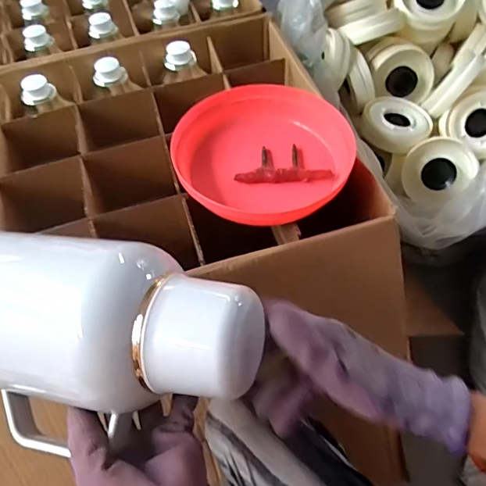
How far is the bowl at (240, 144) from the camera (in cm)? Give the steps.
Opposite edges: (170, 155), (356, 155)
Real size: about 24.6 cm
Size in pixels = 356 - 170 = 186 px
Focal length: about 440 px
Depth = focal length * real size / size in pixels = 440 * 24.6 / 186 = 58.2 cm
